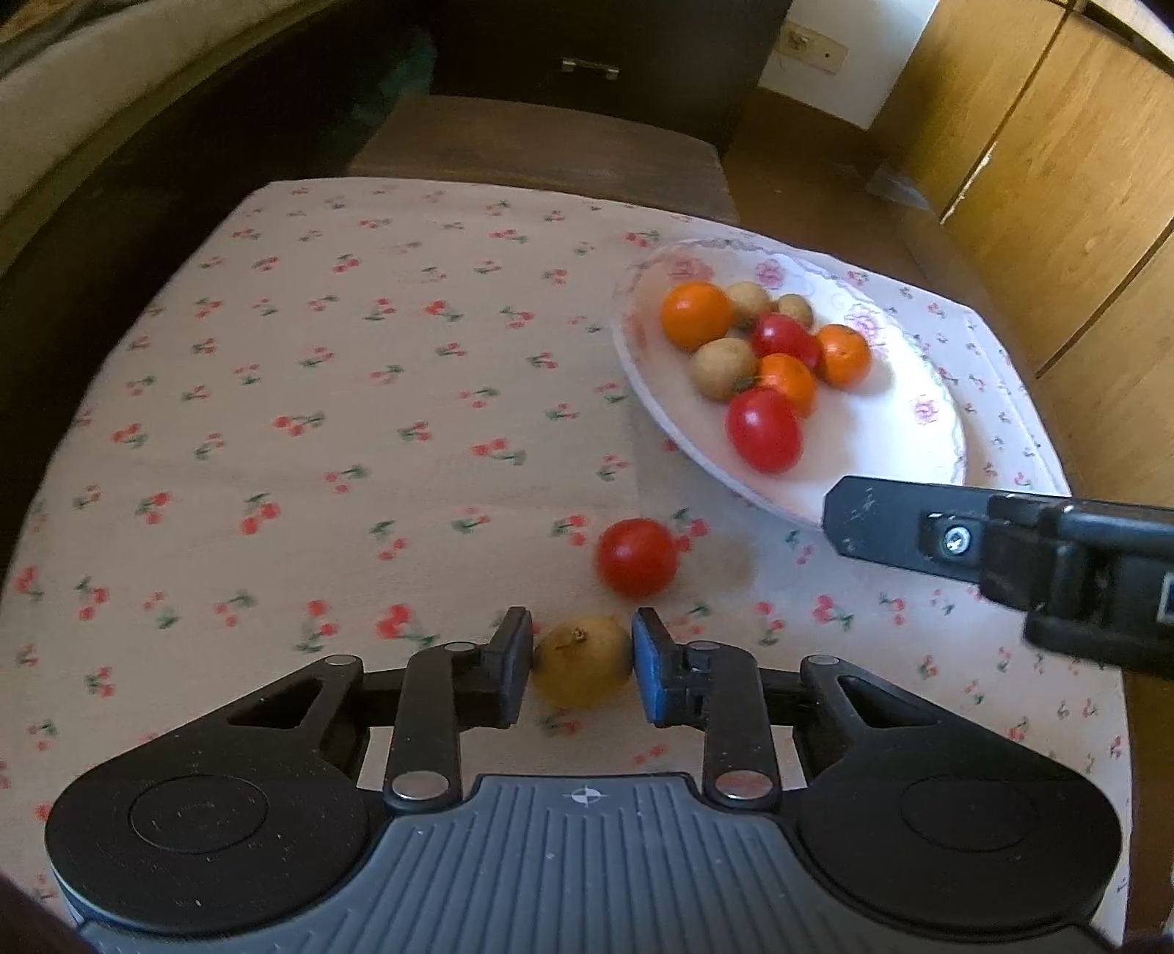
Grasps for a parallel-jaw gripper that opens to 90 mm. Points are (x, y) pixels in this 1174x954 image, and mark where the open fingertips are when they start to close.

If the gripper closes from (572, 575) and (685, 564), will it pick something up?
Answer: Yes

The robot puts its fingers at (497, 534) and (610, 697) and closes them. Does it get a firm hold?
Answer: No

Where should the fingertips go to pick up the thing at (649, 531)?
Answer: [[624, 515], [637, 631]]

